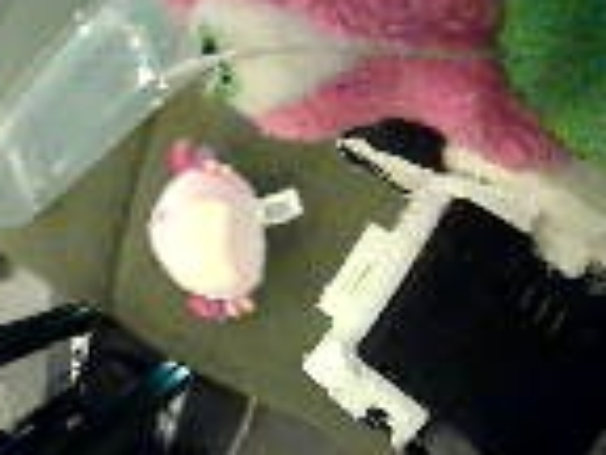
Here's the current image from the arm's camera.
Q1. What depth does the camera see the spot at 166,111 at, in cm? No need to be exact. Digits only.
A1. 38

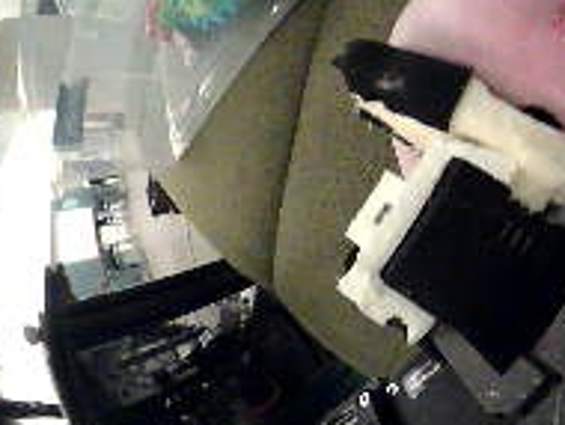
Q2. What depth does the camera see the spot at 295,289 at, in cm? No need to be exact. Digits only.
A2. 21

